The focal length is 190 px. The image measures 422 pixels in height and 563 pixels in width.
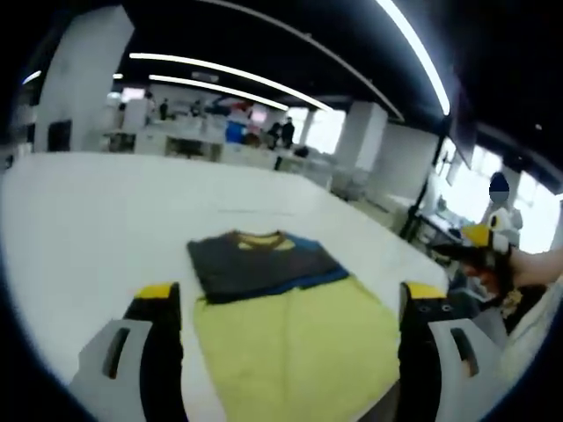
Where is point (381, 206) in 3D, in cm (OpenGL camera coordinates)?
(264.4, -3.4, -491.1)

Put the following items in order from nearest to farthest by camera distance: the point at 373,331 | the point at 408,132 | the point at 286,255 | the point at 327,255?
the point at 373,331
the point at 286,255
the point at 327,255
the point at 408,132

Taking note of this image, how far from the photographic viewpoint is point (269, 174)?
44.63 inches

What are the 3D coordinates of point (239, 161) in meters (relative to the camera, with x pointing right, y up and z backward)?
(-0.662, 0.586, -2.407)

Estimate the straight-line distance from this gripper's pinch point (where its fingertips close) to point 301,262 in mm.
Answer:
284

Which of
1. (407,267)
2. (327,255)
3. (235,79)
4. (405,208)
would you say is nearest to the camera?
(327,255)

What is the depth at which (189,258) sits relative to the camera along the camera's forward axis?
0.305 m

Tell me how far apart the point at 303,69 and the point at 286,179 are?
4173mm

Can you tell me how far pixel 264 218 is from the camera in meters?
0.562

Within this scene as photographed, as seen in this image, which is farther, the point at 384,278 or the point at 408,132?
the point at 408,132

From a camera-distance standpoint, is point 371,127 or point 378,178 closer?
point 371,127

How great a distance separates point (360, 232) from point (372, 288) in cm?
33.6

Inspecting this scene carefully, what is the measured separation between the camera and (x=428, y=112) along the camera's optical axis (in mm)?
3021

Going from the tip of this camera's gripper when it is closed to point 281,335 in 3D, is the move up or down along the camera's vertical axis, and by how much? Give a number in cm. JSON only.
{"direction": "down", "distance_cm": 13.4}

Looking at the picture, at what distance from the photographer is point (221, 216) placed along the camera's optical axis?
1.606 feet

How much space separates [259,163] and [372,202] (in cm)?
384.8

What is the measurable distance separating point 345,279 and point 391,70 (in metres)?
3.744

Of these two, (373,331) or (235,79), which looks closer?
(373,331)

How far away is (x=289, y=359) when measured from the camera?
182 millimetres

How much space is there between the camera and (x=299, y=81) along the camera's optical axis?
14.969 ft

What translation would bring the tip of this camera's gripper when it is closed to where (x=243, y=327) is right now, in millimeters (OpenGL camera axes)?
(-61, -119, -88)

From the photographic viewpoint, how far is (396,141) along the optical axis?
4.519 meters

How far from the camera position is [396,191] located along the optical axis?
4571mm

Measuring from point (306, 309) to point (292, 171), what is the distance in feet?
7.999

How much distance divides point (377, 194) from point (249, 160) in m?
4.032

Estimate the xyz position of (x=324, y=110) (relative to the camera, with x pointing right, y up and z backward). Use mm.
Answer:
(1282, 3457, -6141)

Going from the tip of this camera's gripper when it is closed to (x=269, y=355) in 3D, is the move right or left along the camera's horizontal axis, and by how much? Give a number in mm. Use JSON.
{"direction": "left", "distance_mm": 22}
